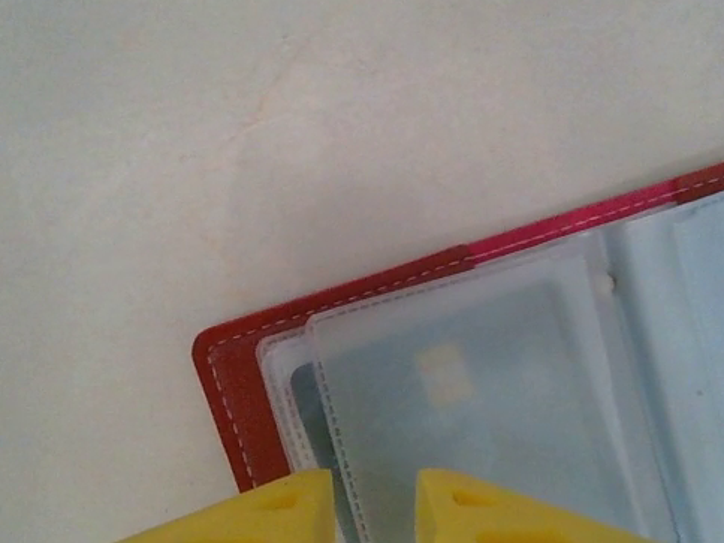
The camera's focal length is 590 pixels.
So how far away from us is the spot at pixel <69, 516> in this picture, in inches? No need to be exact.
5 in

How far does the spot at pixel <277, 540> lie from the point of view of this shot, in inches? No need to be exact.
3 in

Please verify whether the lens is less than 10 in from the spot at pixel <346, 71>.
Yep

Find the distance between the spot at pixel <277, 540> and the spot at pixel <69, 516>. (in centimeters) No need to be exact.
8 cm

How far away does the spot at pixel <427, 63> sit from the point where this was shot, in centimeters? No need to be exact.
12 cm

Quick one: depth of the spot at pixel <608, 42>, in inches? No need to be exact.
5 in

